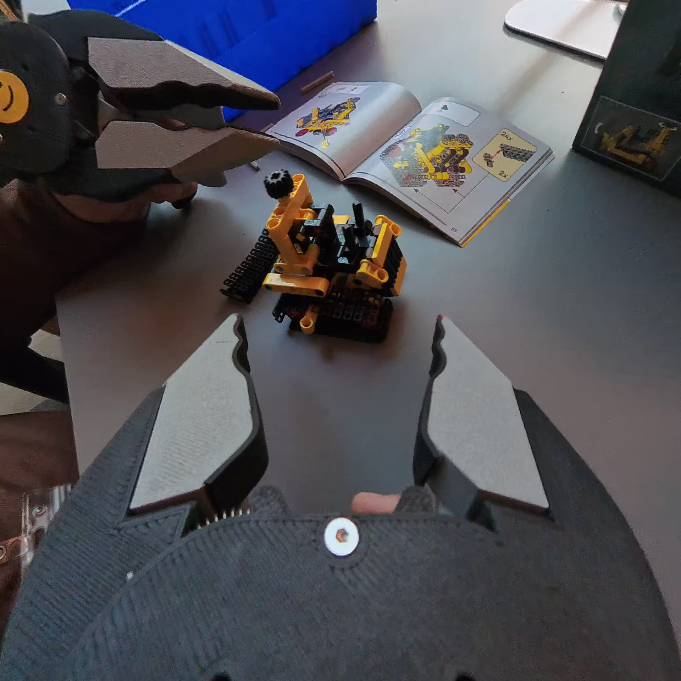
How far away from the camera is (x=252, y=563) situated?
4.6cm

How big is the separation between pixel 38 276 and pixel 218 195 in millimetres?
172

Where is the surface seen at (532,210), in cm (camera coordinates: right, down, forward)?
(12.6, -8.5, 18.7)

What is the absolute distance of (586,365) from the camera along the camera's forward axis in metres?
0.14

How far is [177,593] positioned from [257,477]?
31 millimetres

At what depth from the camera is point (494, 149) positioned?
0.20 meters

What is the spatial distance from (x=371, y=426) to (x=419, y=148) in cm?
20.2

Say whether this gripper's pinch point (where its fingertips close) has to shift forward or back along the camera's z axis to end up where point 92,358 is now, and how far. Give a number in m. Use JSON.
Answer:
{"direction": "forward", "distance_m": 0.069}

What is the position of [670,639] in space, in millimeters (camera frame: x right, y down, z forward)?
(49, 44, 42)

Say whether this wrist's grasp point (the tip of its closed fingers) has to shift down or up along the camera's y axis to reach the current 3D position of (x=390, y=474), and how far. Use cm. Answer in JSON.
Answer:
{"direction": "down", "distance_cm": 8.1}

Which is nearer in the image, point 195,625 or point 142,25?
point 195,625

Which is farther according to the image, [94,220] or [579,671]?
[94,220]

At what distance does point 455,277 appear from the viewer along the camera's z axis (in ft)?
0.59

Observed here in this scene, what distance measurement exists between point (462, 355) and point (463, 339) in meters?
0.01

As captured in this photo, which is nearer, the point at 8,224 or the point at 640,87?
the point at 640,87

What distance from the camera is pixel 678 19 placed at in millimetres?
124

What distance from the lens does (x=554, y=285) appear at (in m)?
0.16

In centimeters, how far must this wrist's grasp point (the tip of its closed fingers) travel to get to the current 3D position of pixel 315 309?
1.8

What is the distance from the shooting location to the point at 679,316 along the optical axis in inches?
5.64

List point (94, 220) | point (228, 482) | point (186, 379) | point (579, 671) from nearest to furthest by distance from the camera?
point (579, 671) → point (228, 482) → point (186, 379) → point (94, 220)

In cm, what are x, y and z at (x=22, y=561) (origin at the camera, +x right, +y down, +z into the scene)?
(-20.6, 14.3, 18.5)

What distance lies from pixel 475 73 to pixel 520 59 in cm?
3.8

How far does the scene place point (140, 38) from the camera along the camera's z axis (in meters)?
0.15

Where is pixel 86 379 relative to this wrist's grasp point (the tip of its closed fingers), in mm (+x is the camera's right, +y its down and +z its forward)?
(-189, 43, 61)

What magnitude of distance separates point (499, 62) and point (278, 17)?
0.708 feet

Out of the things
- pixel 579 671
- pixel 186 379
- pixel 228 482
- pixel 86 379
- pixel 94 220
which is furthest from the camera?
pixel 94 220

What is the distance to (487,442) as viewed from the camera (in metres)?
0.07
